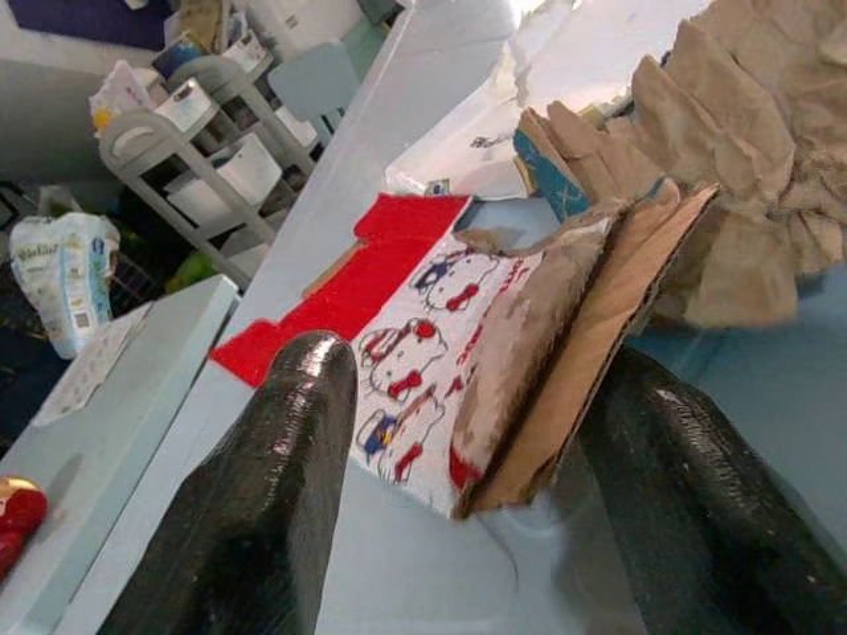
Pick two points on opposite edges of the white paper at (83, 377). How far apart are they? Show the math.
Actual span ≈ 29.9 cm
Edge pixels: (47, 425), (136, 308)
Span in pixels = √((136 - 47)² + (425 - 308)²) = 147 px
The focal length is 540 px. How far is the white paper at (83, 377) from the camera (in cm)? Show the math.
Distance = focal length × actual span / span in pixels = 540 × 29.9 / 147 = 109.8 cm
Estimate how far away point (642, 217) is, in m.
0.103
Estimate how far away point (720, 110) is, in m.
0.135
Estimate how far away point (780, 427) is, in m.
0.089
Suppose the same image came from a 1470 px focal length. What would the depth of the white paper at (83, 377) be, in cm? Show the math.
Distance = focal length × actual span / span in pixels = 1470 × 29.9 / 147 = 299.0 cm
